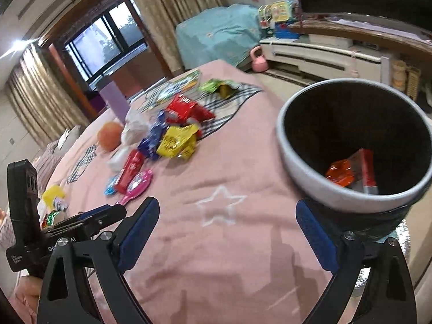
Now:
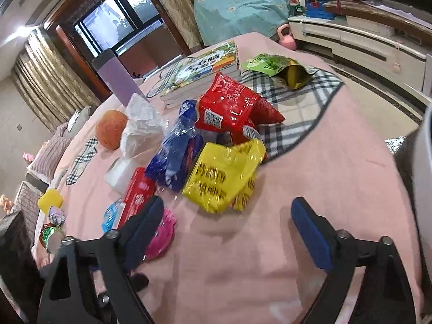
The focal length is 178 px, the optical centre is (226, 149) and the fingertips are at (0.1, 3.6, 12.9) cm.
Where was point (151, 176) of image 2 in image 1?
[141, 151]
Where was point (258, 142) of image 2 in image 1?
[195, 124]
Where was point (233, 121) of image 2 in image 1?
[182, 115]
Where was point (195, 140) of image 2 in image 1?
[165, 128]
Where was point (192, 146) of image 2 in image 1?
[163, 132]
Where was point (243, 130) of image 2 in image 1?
[187, 119]
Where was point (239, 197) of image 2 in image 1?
[183, 150]
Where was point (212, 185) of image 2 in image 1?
[170, 145]
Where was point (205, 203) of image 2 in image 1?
[167, 153]
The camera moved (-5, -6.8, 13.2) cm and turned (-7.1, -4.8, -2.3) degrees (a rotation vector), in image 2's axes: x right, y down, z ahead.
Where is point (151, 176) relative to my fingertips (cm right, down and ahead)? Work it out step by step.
Match in image 1: (141, 151)
Lens distortion: small
Corrected for the turn = (141, 151) rotated by (7.1, 4.8, 2.3) degrees = (159, 126)
Disparity in y = 126 − 176 = -50 px
Pixels from centre = 126 − 149 = -23 px
Depth = (focal length × move down − pixels from centre × move ahead) ÷ disparity = (178 × (-6.8) − (-23) × 13.2) ÷ (-50) = (-1210.4 − (-303.6)) ÷ (-50) = -906.8 ÷ (-50) = 18.1 cm
Right of the camera ≈ -8.2 cm
Down from the camera ≈ 3.0 cm
From the fingertips = (right, down, depth) − fingertips = (-8.2, 3.0, 18.1) − (0.1, 3.6, 12.9) = (-8.3, -0.6, 5.2) cm
Between the fingers? no
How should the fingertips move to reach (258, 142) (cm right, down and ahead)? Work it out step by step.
Match in image 1: (195, 124)
Lens distortion: small
Corrected for the turn = (195, 124) rotated by (7.1, 4.8, 2.3) degrees = (211, 100)
Disparity in x = 211 − 258 = -47 px
Pixels from centre = 211 − 226 = -15 px
Depth = (focal length × move right − pixels from centre × move ahead) ÷ disparity = (178 × (-5) − (-15) × 13.2) ÷ (-47) = (-890 − (-198)) ÷ (-47) = -692 ÷ (-47) = 14.7 cm
Right of the camera = (x − centre x) × depth ÷ focal length = (258 − 226) × 14.7 ÷ 178 = 2.6 cm
Down from the camera = (y − centre y) × depth ÷ focal length = (142 − 149) × 14.7 ÷ 178 = -0.6 cm
From the fingertips = (right, down, depth) − fingertips = (2.6, -0.6, 14.7) − (0.1, 3.6, 12.9) = (2.5, -4.2, 1.8) cm
Between the fingers? no
